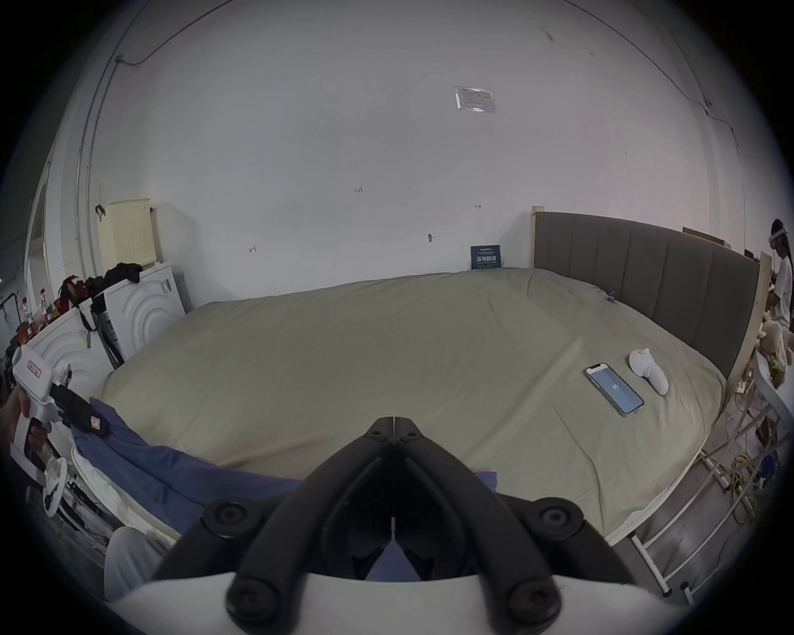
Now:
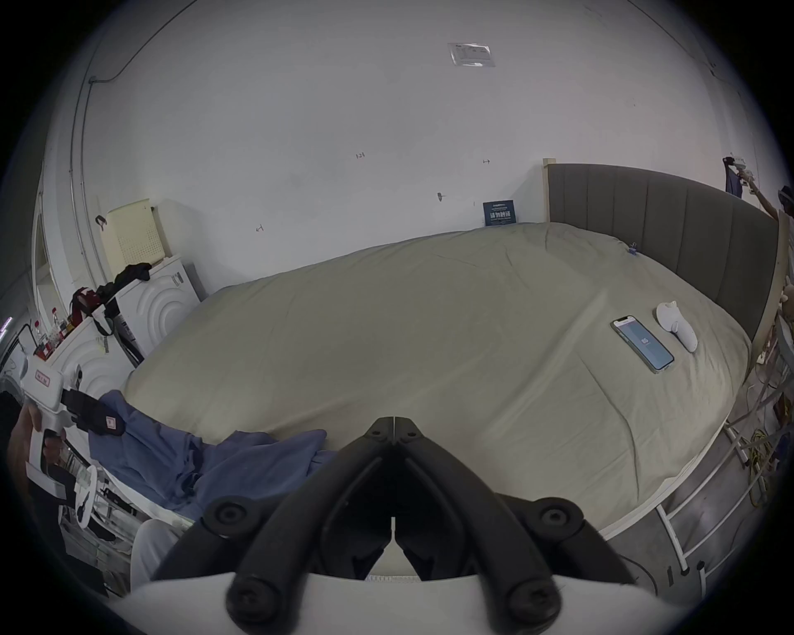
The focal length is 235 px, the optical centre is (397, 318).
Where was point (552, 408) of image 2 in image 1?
[522, 450]
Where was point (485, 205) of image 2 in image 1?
[473, 248]
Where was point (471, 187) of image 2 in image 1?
[460, 231]
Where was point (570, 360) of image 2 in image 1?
[541, 405]
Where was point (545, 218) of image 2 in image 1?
[529, 264]
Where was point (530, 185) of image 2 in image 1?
[517, 231]
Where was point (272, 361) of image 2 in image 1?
[256, 386]
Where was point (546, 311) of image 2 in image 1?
[522, 358]
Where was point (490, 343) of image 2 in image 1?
[467, 387]
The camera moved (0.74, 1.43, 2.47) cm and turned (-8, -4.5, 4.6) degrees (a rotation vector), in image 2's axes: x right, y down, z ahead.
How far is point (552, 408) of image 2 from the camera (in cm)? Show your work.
In image 1: (522, 450)
Lens distortion: too large to triangulate
Estimated depth ≈ 24.4 cm
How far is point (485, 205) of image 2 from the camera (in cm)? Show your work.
In image 1: (473, 248)
Lens distortion: too large to triangulate
Estimated depth ≈ 106.9 cm
